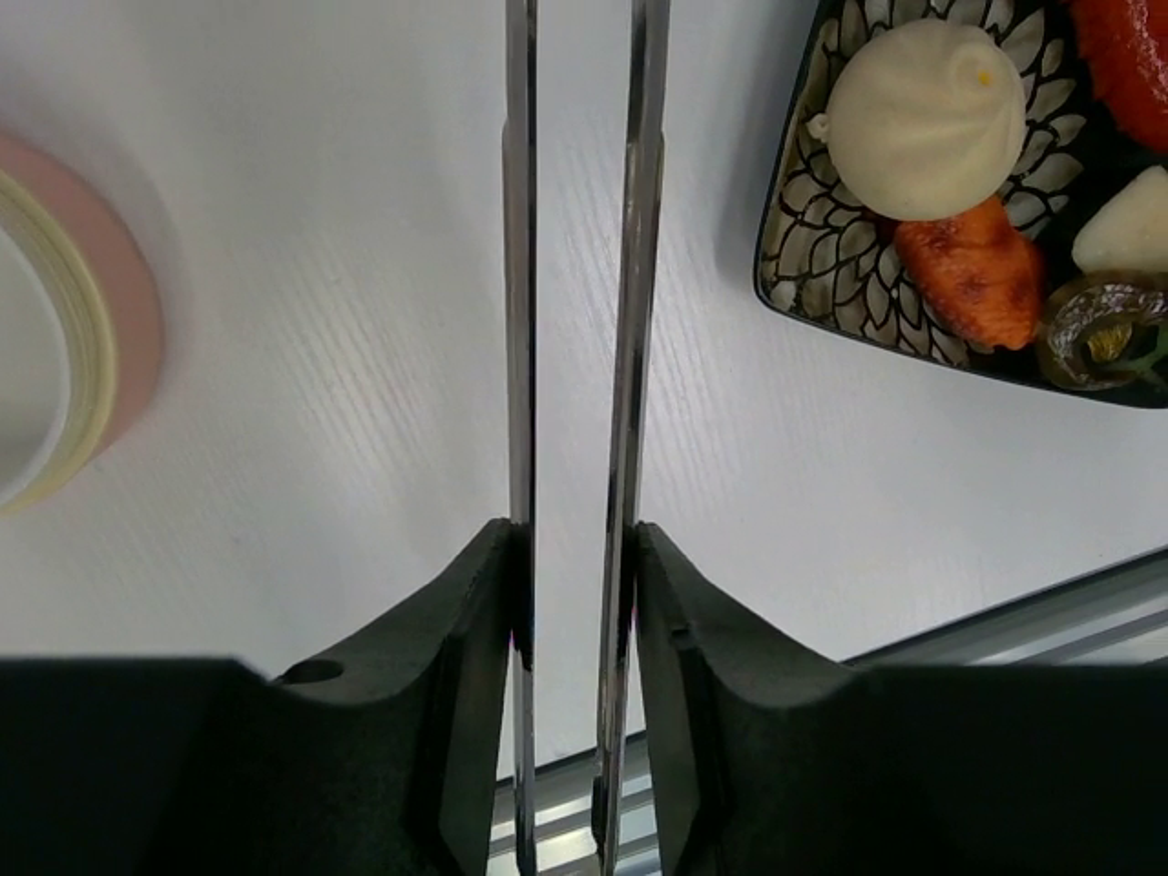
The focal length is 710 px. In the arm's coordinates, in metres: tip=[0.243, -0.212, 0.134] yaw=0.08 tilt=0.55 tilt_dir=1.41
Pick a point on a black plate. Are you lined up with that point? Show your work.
Black plate: at (829, 272)
Going straight down, the gripper lands at: (534, 389)
Error right in the image ≈ 0.102 m
Error up in the image ≈ 0.045 m
Image right, in the arm's axes = (cos(yaw), sin(yaw)) = (cos(0.08), sin(0.08)) = (0.997, 0.080)
Image up, in the arm's axes = (-sin(yaw), cos(yaw)) = (-0.080, 0.997)
Move = error right × image right + error up × image up = 0.102 × (0.997, 0.080) + 0.045 × (-0.080, 0.997) = (0.098, 0.053) m
New position = tip + move = (0.243, -0.212) + (0.098, 0.053) = (0.341, -0.159) m
Length of the move = √(0.098² + 0.053²) = 0.111 m
Lined up (within 0.02 m)? 0.111 ≥ 0.02, so no
